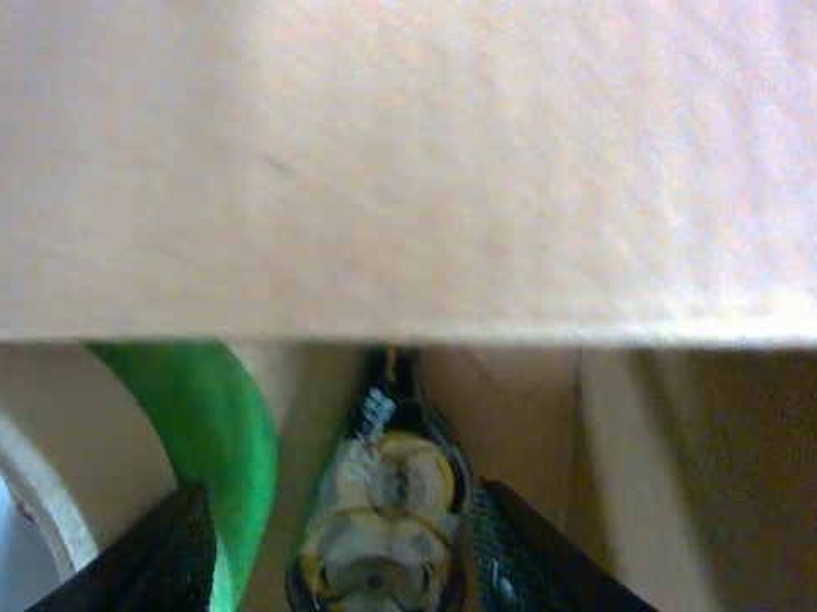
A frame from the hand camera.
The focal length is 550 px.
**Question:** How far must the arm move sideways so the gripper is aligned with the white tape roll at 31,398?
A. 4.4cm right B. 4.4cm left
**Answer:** B.

